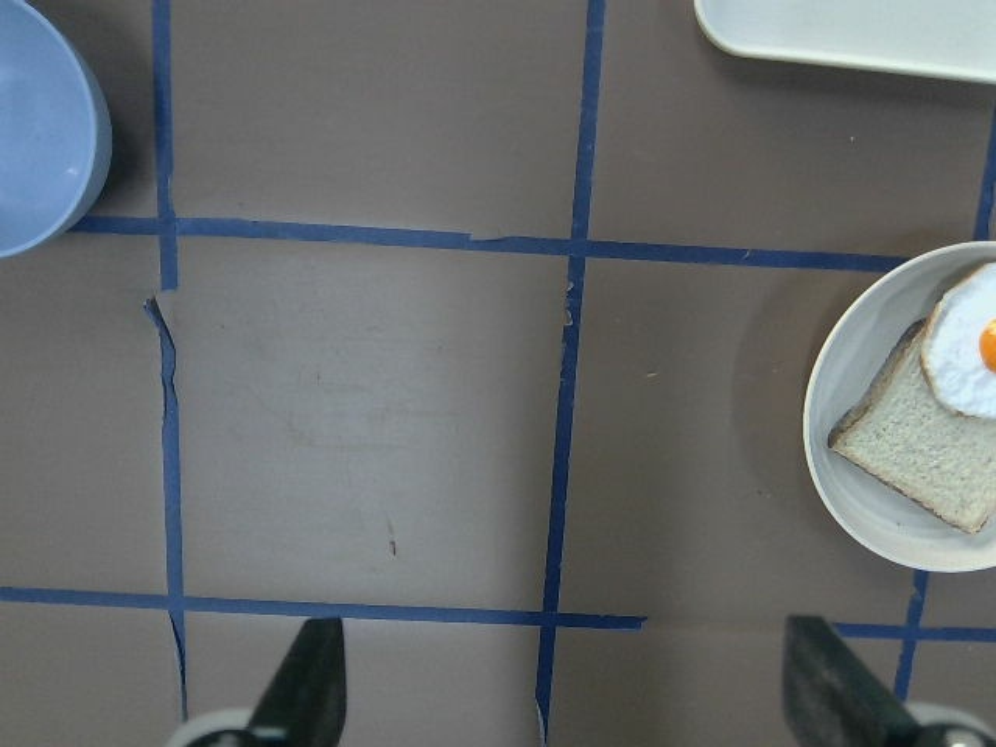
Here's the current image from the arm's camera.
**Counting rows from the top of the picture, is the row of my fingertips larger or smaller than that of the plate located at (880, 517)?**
larger

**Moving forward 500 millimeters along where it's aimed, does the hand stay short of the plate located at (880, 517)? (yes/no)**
no

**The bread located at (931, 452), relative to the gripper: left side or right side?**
right

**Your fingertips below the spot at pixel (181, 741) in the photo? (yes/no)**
no

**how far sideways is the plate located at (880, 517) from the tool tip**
223 millimeters right

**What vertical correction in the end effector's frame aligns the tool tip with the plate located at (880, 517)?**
64 millimeters down

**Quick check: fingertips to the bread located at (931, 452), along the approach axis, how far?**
approx. 277 millimeters

